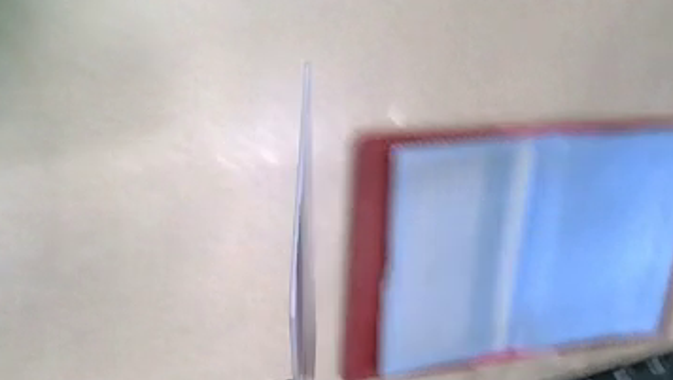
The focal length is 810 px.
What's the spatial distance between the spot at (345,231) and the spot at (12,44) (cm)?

13.0

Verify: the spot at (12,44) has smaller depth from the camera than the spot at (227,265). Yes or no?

yes

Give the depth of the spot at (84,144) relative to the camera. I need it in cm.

26.3

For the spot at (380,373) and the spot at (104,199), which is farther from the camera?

spot at (380,373)

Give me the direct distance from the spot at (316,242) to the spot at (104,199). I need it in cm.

7.9

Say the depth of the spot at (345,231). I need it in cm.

30.5

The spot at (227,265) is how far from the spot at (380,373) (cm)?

8.0

